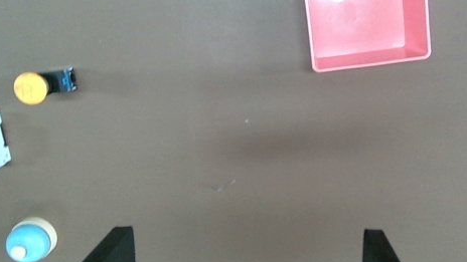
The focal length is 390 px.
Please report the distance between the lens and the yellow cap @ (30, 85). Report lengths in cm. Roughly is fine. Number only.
47

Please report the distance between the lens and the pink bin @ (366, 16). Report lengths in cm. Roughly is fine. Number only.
52

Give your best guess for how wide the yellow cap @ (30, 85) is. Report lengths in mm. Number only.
40

